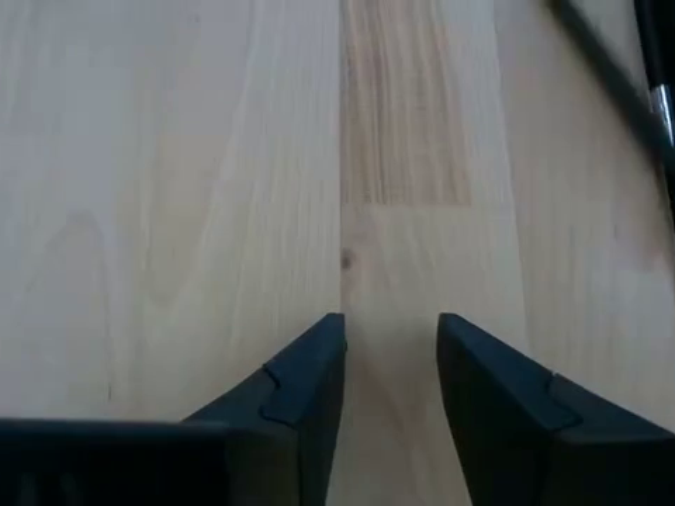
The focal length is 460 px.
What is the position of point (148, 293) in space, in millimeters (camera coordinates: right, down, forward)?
(-49, 10, 117)

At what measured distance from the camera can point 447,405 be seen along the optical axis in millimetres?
99

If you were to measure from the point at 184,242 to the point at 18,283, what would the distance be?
0.137ft

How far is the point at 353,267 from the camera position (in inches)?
4.90

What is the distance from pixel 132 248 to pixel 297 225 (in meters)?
0.044

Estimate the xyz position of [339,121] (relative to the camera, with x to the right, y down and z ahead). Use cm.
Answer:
(0.1, -3.9, 13.4)

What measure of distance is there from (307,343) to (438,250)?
5.6 centimetres

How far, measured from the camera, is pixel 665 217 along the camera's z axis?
0.139 metres

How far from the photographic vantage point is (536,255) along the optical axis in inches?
5.16

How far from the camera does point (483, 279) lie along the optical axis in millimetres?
127

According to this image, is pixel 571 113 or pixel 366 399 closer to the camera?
pixel 366 399

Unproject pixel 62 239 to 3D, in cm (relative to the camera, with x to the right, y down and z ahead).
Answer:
(-7.1, -0.3, 11.8)

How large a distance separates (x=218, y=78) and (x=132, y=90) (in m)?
0.024

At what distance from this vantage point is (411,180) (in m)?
0.133

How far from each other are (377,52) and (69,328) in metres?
0.116

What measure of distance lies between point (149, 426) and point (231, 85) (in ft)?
0.381

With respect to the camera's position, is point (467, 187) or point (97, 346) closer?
point (97, 346)

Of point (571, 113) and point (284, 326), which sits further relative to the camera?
point (571, 113)

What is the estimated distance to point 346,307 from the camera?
0.399ft

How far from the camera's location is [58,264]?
0.382ft

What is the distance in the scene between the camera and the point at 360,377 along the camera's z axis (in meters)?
0.115
